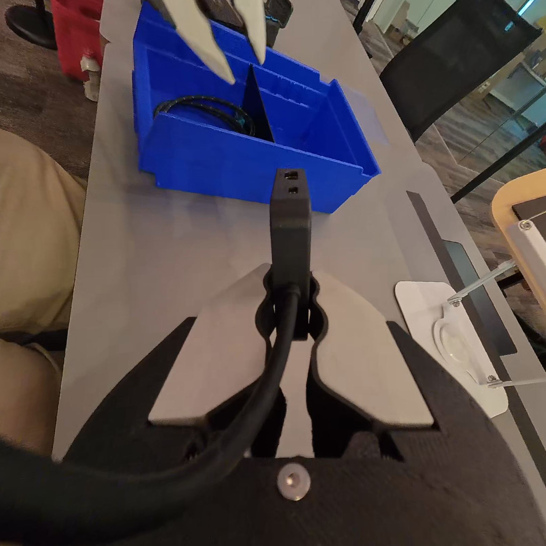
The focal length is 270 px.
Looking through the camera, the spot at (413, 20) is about 429.2 cm away.
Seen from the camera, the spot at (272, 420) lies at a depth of 25.5 cm.
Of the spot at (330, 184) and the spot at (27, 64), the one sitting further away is the spot at (27, 64).
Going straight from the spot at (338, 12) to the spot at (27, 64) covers 128.4 cm.
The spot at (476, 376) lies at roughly 39.1 cm from the camera.
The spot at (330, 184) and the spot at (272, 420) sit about 30.5 cm from each other.
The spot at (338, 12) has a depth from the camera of 112.5 cm.
